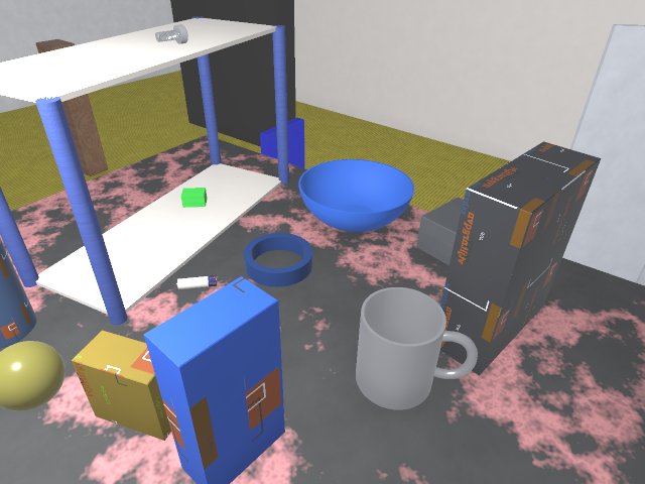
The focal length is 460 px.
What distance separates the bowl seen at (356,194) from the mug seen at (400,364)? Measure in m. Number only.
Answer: 0.432
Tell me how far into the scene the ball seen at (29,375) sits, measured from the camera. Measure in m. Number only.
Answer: 0.429
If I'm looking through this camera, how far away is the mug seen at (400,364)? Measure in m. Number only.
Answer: 0.430
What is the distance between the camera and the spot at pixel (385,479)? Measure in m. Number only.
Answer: 0.410
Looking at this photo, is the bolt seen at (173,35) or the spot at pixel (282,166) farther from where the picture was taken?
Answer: spot at pixel (282,166)
